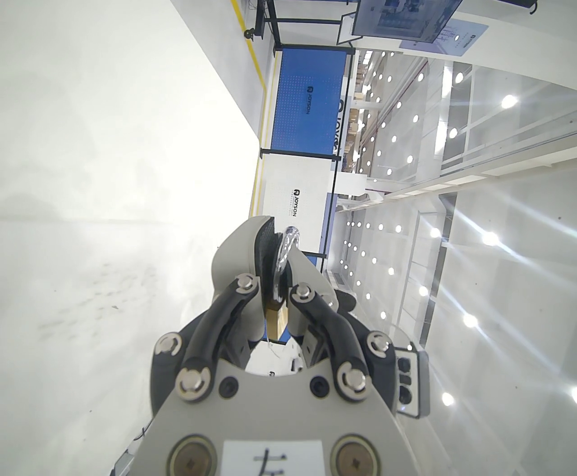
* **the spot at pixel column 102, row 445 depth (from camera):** 0.240m
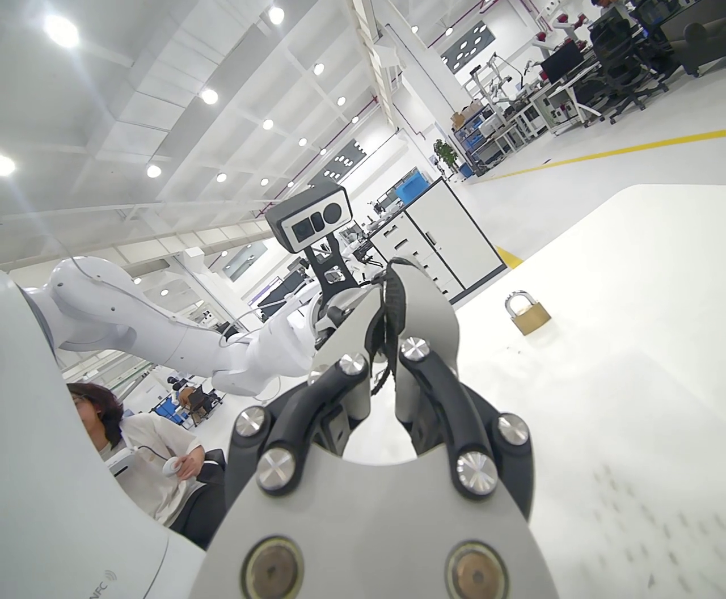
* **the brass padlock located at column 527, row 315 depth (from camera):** 0.377m
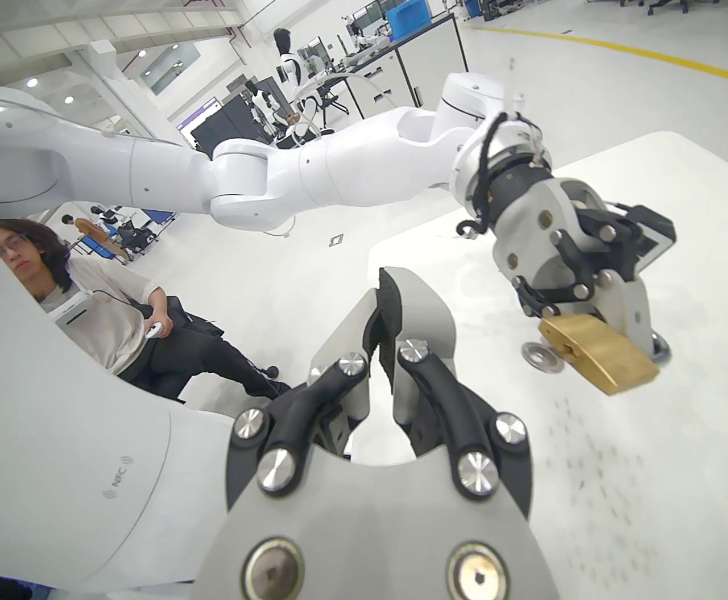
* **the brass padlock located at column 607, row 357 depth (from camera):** 0.117m
